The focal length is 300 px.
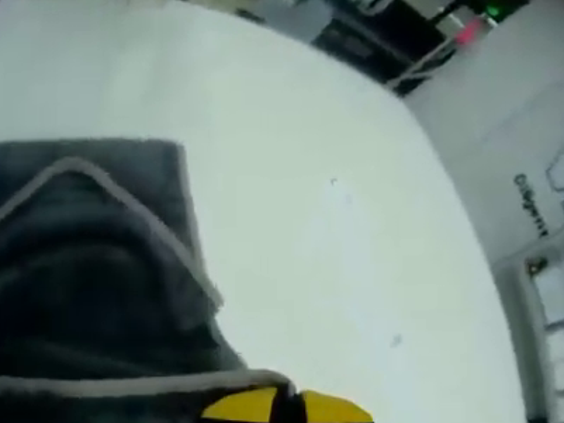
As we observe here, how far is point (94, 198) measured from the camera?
195mm

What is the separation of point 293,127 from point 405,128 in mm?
497

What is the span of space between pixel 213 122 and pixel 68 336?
0.270m

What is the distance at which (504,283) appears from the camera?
5.815 ft

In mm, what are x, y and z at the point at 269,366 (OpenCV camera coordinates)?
(-10, 124, 218)

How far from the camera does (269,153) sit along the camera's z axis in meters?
0.358

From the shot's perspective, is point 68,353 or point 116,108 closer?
point 68,353

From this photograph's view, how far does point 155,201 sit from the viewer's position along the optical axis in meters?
0.235

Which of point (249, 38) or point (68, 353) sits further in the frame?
point (249, 38)

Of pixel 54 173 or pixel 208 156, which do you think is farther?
pixel 208 156

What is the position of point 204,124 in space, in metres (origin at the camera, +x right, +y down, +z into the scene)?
(-0.087, -0.102, 0.324)

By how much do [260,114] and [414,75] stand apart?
7.696 feet

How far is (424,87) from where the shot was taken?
2209mm

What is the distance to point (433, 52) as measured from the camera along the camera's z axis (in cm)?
199.0

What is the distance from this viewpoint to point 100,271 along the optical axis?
0.555ft

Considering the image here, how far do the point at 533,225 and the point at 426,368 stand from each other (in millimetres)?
2183

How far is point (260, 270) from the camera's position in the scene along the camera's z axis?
0.264 metres

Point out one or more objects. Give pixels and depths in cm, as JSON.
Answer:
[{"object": "white table", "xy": [303, 186], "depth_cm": 36.2}, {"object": "towel", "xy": [21, 284], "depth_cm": 13.0}]
